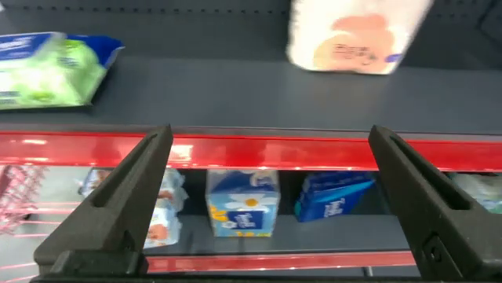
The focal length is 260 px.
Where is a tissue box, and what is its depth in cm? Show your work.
Location: (243, 196)
Endpoints: (207, 203), (278, 203)
Size in pixels = 278 − 207 = 71 px
Real size ≈ 13.8 cm
Depth = focal length × real size / size in pixels = 260 × 13.8 / 71 = 50.5 cm
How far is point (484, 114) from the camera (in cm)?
33.2
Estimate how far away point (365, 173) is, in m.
0.577
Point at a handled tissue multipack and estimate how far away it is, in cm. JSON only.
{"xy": [55, 63], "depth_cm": 27.0}
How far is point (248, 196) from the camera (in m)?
0.491
